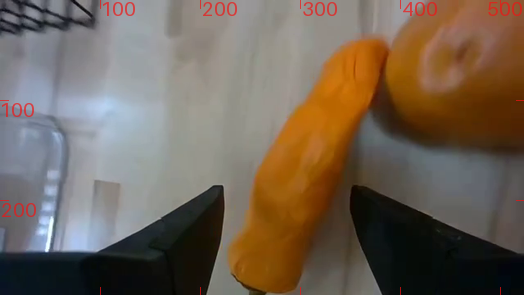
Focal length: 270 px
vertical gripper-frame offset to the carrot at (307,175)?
Offset is 0.011 metres up.

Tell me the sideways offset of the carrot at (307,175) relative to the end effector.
Just about 0.007 metres to the right.

